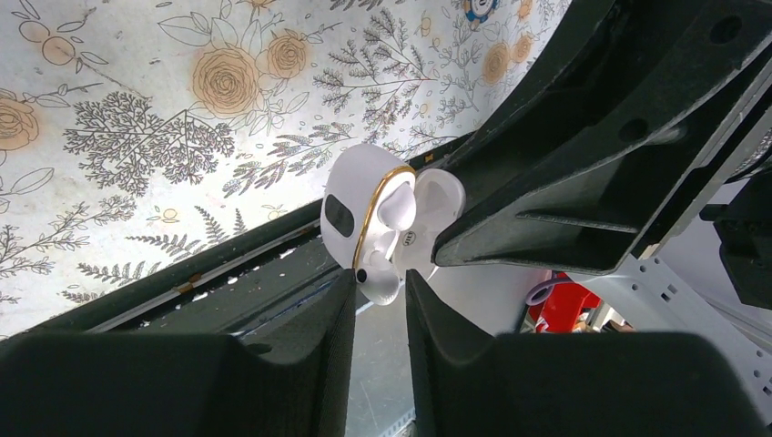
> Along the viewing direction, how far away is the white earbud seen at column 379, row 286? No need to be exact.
15 centimetres.
